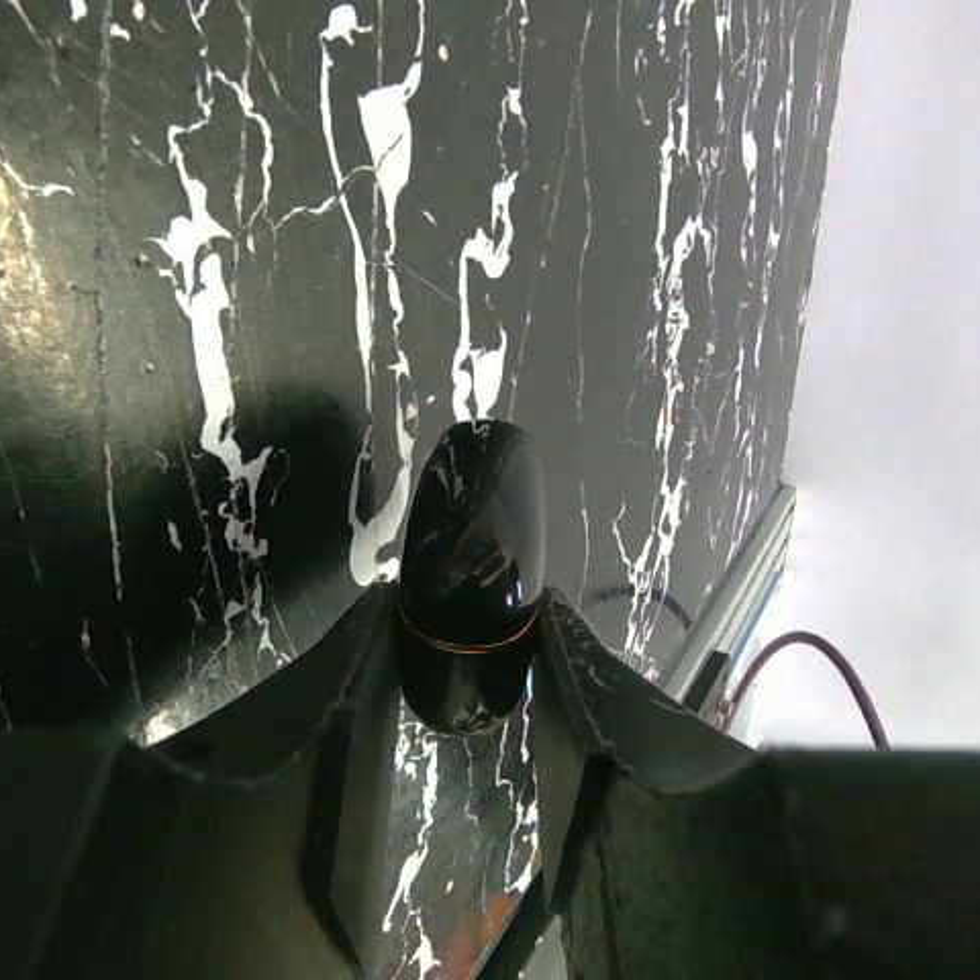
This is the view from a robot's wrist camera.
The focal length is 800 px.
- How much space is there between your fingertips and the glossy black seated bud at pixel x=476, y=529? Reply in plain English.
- The glossy black seated bud at pixel x=476, y=529 lies roughly 2.6cm from the fingertips.
